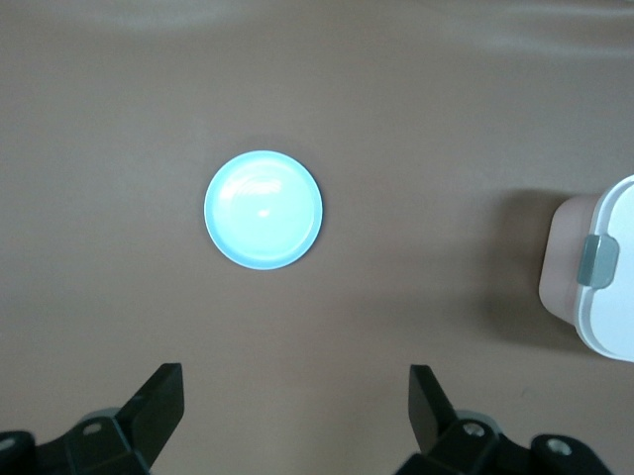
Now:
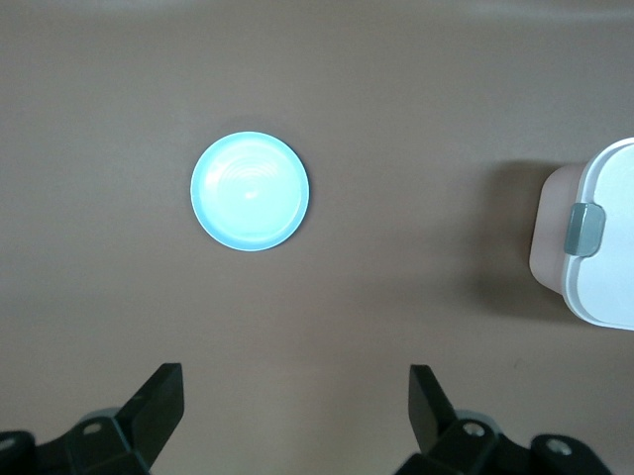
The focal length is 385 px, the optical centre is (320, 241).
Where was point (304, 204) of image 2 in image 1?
[317, 224]
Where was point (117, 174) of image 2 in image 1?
[131, 187]
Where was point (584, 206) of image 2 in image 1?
[598, 238]
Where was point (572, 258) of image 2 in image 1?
[585, 289]
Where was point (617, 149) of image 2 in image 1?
[631, 184]
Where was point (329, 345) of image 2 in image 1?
[335, 367]
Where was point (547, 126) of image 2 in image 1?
[558, 156]
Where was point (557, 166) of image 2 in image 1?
[568, 196]
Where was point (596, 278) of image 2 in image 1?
[610, 310]
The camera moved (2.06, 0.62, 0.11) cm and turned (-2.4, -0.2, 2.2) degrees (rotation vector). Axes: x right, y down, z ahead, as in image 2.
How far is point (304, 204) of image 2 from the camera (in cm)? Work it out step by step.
Same point in image 1: (317, 224)
Lens distortion: small
Without the rotation = (317, 224) rotated by (2.4, 0.2, -2.2) degrees = (317, 208)
Shift in x = 317 - 304 = 13 px
Pixels from centre = 317 - 320 = -3 px
Depth = (focal length · move right - pixels from centre · move ahead) / shift = (385 · 2.06 - (-3) · 0.11) / 13 = (793.1 - (-0.33)) / 13 = 793.43 / 13 = 61.0 cm
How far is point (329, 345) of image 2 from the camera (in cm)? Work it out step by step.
Same point in image 1: (335, 367)
Lens distortion: small
Without the rotation = (335, 367) rotated by (2.4, 0.2, -2.2) degrees = (341, 349)
Shift in x = 341 - 329 = 12 px
Pixels from centre = 341 - 320 = 21 px
Depth = (focal length · move right - pixels from centre · move ahead) / shift = (385 · 2.06 - 21 · 0.11) / 12 = (793.1 - 2.31) / 12 = 790.79 / 12 = 65.9 cm
